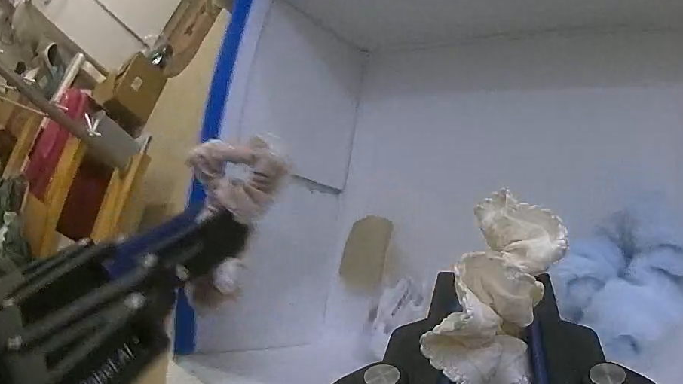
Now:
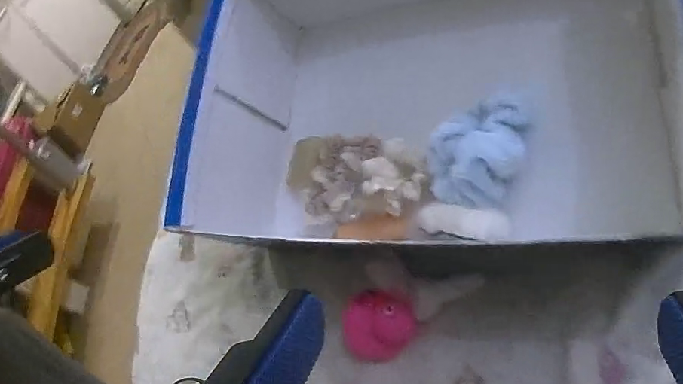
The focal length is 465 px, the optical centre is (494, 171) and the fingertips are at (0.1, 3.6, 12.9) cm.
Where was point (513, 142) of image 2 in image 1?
[671, 302]
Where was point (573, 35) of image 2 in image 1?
out of view
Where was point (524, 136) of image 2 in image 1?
out of view
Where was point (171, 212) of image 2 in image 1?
[182, 333]
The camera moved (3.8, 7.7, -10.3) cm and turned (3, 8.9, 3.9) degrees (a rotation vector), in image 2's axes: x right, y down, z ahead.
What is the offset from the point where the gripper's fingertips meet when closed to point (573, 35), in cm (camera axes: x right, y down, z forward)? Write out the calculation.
Match in image 1: out of view, so can't triangulate
Estimated depth ~ 34.2 cm
Right of the camera ~ 6.0 cm
Down from the camera ~ -10.5 cm
From the fingertips = (right, down, depth) - fingertips = (6.0, -10.5, 34.2) - (0.1, 3.6, 12.9) = (5.9, -14.1, 21.3) cm
Between the fingers? no
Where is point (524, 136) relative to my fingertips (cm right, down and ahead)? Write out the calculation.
Match in image 1: out of view, so can't triangulate
Estimated depth ~ 29.7 cm
Right of the camera = (x - centre x) * depth / focal length = (524 - 494) * 29.7 / 465 = 1.9 cm
Down from the camera = (y - centre y) * depth / focal length = (136 - 171) * 29.7 / 465 = -2.2 cm
From the fingertips = (right, down, depth) - fingertips = (1.9, -2.2, 29.7) - (0.1, 3.6, 12.9) = (1.8, -5.8, 16.8) cm
Between the fingers? no
